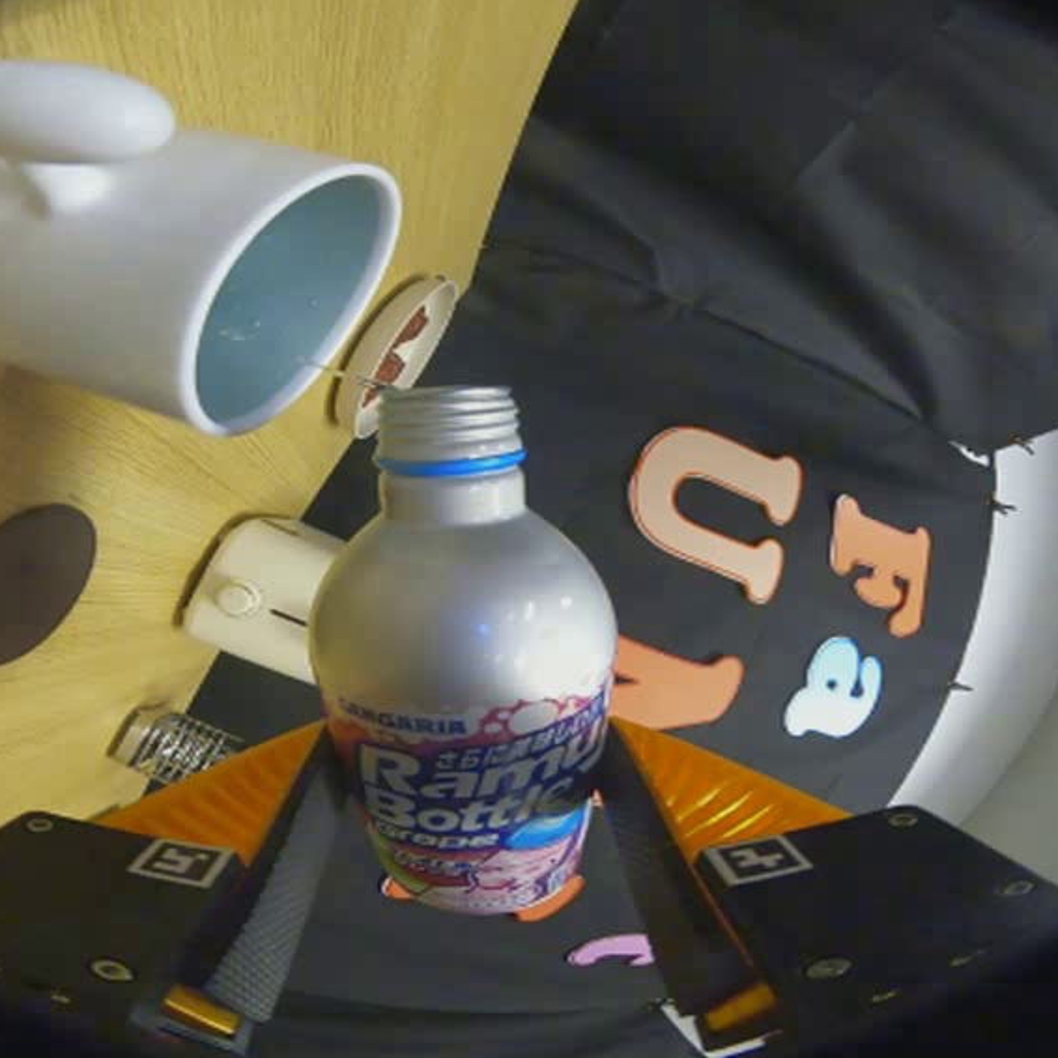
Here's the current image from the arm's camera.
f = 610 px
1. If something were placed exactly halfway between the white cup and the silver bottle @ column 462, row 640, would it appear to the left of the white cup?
no
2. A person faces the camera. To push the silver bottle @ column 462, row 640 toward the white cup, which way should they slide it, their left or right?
right
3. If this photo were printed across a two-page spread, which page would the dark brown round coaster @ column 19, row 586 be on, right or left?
left
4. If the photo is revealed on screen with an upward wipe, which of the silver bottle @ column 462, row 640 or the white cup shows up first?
the silver bottle
